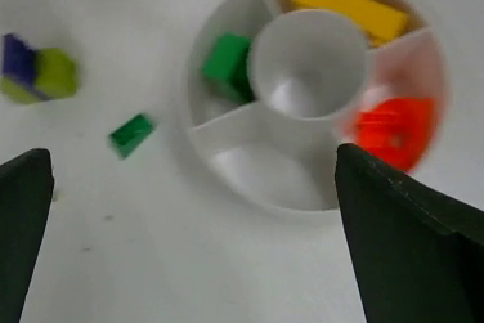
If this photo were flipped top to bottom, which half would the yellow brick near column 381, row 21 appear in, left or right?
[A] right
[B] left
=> [A]
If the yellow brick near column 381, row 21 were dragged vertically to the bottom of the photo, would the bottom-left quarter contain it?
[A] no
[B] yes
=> [A]
